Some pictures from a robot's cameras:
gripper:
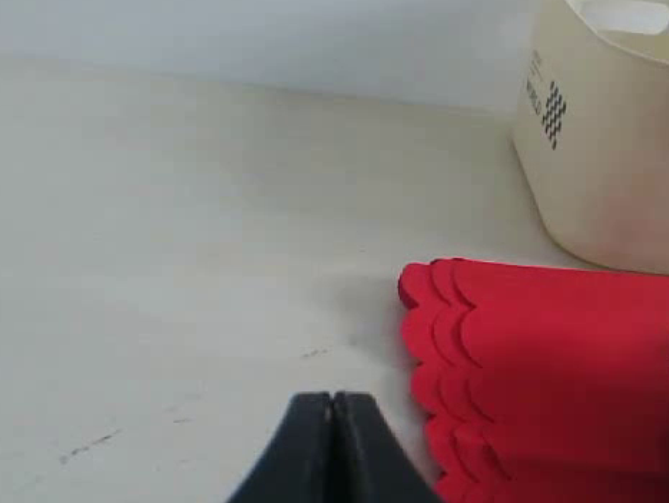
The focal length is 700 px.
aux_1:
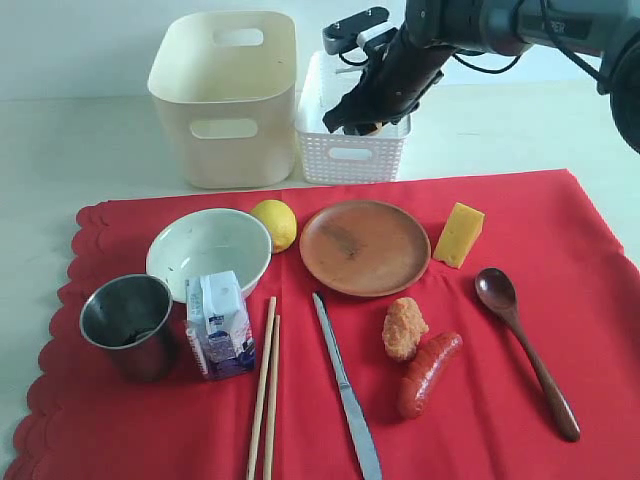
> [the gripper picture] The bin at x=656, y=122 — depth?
0.40 metres
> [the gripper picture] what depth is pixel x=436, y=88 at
0.66 metres
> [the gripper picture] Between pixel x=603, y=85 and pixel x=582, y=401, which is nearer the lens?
Pixel x=582, y=401
